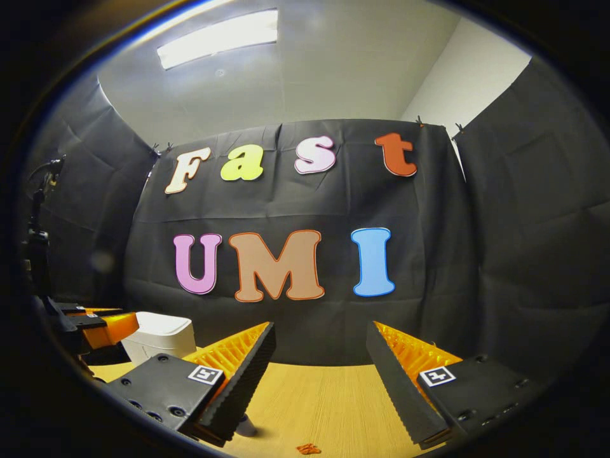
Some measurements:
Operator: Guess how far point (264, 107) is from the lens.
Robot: 1.842 meters from the camera.
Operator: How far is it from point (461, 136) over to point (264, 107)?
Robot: 1.857 meters
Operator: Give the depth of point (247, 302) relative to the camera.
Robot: The depth is 0.755 meters.
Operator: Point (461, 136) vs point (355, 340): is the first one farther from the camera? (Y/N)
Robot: Y
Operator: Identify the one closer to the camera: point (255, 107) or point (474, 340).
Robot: Should be point (474, 340).
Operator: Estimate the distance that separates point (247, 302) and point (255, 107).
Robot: roughly 2.116 meters
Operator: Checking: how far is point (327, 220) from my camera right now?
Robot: About 0.808 meters from the camera.
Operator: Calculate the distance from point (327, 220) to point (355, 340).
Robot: Roughly 0.533 meters.
